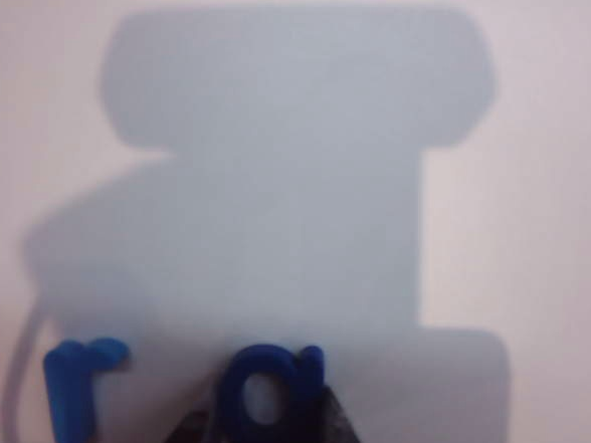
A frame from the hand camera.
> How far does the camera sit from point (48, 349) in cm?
9.4 centimeters
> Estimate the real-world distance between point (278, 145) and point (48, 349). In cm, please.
6.2 centimeters
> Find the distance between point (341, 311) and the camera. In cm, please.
9.0 centimeters
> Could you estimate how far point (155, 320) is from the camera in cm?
9.2 centimeters
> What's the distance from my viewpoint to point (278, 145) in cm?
8.7 centimeters
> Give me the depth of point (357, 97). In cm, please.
8.5 centimeters
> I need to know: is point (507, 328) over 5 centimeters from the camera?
yes
